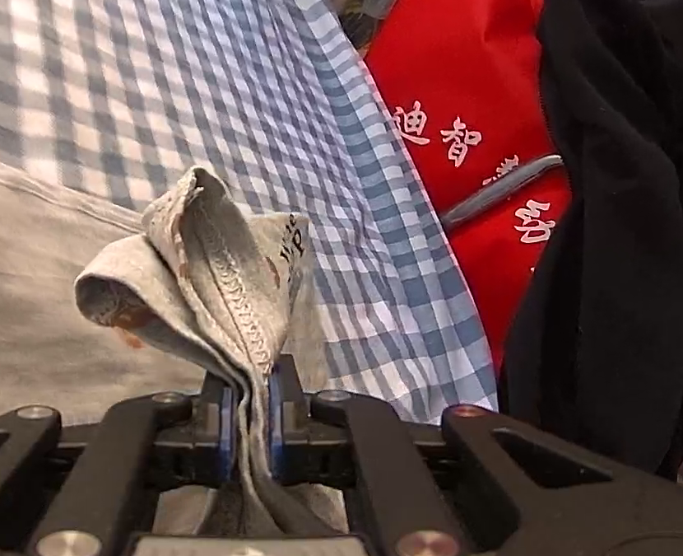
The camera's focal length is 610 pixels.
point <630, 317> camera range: 51 cm
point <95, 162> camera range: 26 cm
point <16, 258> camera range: 19 cm
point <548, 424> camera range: 54 cm
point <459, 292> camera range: 62 cm
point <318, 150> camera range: 54 cm
